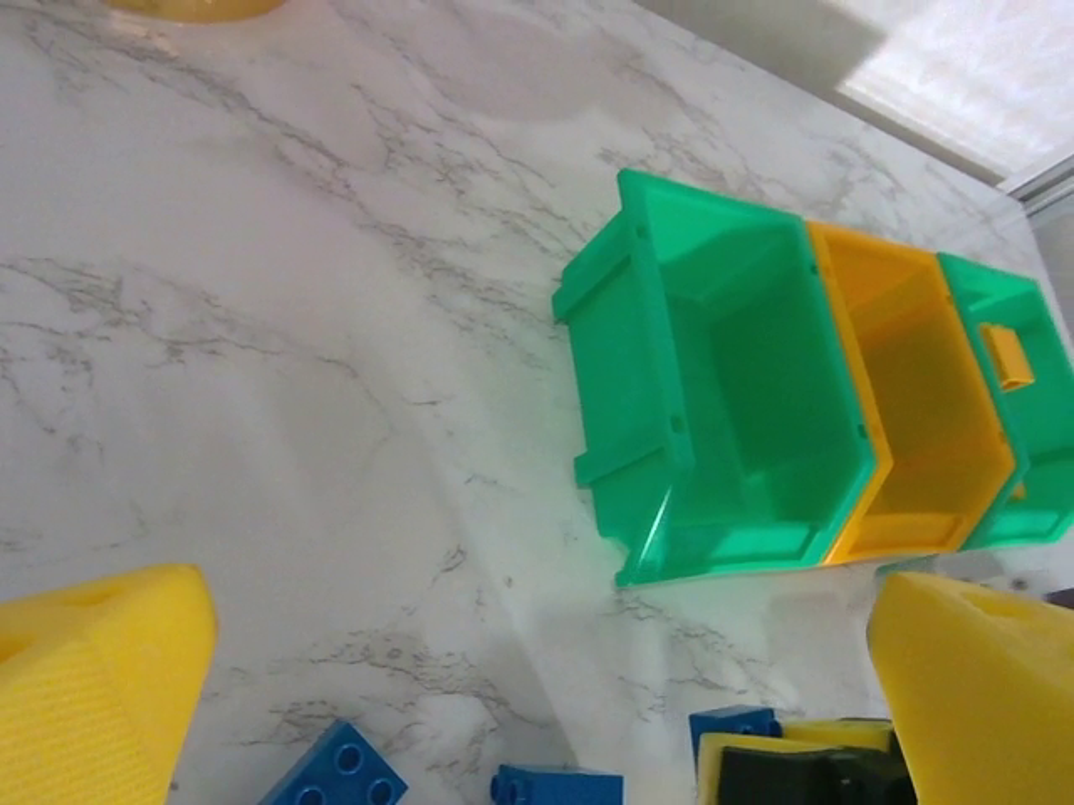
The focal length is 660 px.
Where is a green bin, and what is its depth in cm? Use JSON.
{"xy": [729, 462], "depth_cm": 36.9}
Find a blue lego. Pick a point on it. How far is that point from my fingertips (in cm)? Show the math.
Where the fingertips would meet: at (541, 604), depth: about 9.5 cm
Blue lego: at (576, 780), depth: about 23.9 cm
Ahead = object depth - fingertip depth = 23.9 - 9.5 = 14.4 cm
Right of the fingertips: about 1.4 cm
Down from the fingertips: about 11.0 cm
Total distance = sqrt(ahead^2 + right^2 + down^2) = sqrt(14.4^2 + 1.4^2 + 11.0^2) = 18.2 cm
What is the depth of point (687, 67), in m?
0.50
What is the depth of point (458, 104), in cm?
37.4
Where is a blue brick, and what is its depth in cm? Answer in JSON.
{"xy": [740, 720], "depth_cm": 26.5}
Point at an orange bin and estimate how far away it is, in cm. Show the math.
Location: (945, 460)
Opposite edges: (907, 248), (921, 552)
Size in pixels = sqrt((921 - 907)^2 + (552 - 248)^2) = 304 px
Real size: about 18.0 cm
Distance = focal length * real size / size in pixels = 660 * 18.0 / 304 = 39.1 cm
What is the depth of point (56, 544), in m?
0.22
